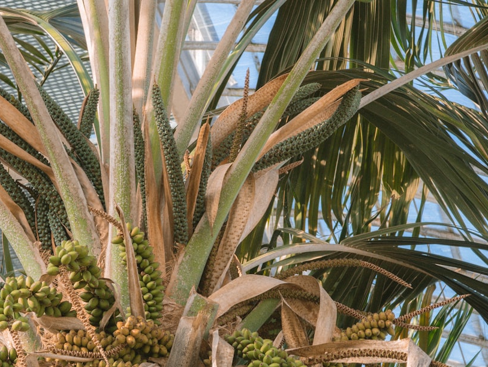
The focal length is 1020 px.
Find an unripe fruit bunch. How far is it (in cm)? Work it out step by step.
Location: (145, 272)
Endpoints: (129, 223), (159, 324)
Apparent size = √((159 - 129)² + (324 - 223)²) = 105 px
Real size ≈ 21.0 cm
Depth = focal length × real size / apparent size = 1020 × 21.0 / 105 = 204.0 cm
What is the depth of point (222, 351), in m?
1.97
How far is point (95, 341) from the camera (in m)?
1.94
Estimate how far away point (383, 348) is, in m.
2.00
